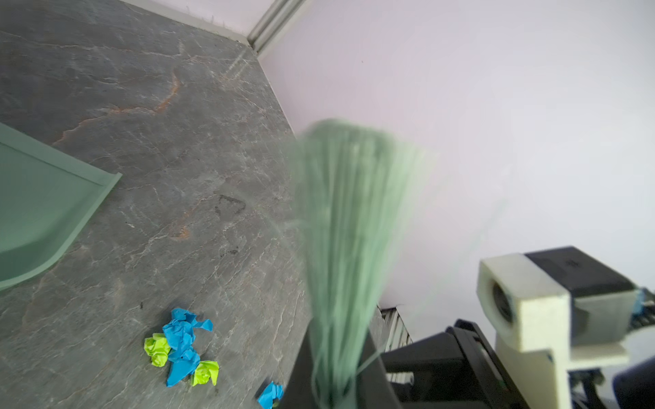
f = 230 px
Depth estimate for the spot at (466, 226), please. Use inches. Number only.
19.7
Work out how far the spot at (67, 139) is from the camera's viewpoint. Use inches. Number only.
8.6
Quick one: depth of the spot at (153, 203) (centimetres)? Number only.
25.8
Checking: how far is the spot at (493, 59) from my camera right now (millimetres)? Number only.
400
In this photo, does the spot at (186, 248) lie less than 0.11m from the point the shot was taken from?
No
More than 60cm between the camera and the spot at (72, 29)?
No
